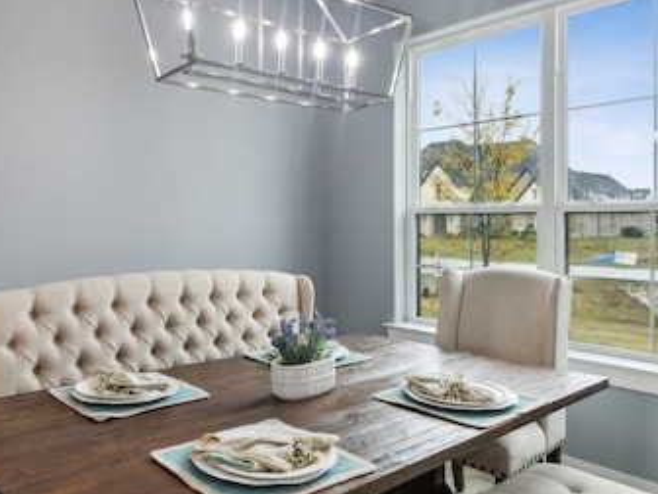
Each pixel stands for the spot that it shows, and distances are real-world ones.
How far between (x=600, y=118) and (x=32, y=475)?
8.95ft

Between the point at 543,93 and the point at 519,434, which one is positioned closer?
the point at 519,434

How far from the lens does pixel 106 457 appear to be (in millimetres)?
1185

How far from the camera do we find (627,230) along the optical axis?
9.03ft

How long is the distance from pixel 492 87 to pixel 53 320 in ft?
8.16

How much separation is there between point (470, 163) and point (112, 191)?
194 cm

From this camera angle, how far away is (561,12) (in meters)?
2.90

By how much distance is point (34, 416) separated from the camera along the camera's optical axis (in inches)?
55.2

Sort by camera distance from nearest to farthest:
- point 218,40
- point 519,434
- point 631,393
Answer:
point 519,434 < point 631,393 < point 218,40

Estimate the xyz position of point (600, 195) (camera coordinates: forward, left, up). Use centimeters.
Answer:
(283, -123, 24)

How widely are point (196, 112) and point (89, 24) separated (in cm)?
72

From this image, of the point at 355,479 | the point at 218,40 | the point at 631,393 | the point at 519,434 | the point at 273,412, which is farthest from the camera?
the point at 218,40

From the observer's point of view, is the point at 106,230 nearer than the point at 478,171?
Yes

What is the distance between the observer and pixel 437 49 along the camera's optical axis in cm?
343

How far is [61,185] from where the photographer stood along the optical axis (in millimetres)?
2582

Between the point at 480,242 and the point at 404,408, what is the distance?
1836mm

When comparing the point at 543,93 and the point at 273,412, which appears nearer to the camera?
the point at 273,412

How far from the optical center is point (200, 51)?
309 cm

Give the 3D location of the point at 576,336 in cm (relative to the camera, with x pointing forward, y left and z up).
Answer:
(292, -115, -42)

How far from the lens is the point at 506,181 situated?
10.3 feet

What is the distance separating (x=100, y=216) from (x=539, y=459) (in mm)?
2148

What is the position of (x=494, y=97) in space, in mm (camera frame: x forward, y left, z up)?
(3188, -861, 803)

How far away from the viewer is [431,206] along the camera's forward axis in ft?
11.4
